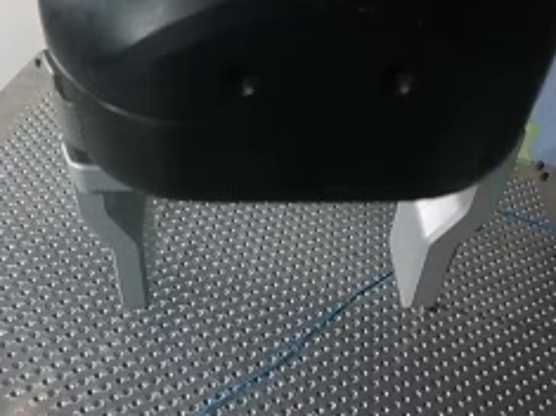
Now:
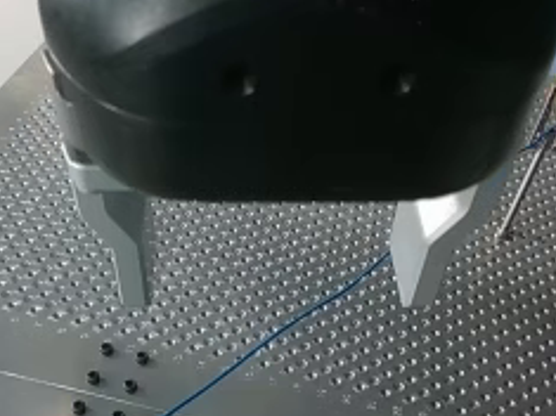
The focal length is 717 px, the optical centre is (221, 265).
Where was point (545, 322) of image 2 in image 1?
[466, 394]
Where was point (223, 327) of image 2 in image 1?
[159, 398]
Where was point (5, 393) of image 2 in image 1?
out of view
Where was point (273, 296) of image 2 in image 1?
[209, 368]
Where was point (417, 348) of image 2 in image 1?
out of view
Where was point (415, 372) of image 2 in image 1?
out of view
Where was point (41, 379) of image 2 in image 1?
out of view
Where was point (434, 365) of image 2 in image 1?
out of view
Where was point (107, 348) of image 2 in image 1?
out of view
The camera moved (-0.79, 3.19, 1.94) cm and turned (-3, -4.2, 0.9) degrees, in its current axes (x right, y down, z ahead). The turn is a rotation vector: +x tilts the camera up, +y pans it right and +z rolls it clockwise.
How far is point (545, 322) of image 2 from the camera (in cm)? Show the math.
Match in image 1: (466, 394)
Lens distortion: small
With the camera's turn undone = (466, 394) rotated by (3, 4.2, -0.9) degrees = (526, 354)
Shift in y = 354 − 322 = 32 px
Pixels from centre = 354 − 265 = 89 px
Depth = (focal length × move down − pixels from centre × move ahead) / shift = (717 × 3.19 − 89 × 1.94) / 32 = (2287.23 − 172.66) / 32 = 2114.57 / 32 = 66.1 cm
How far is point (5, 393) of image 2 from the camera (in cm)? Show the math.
Match in image 1: out of view, so can't triangulate
Depth by eye ≈ 54.8 cm
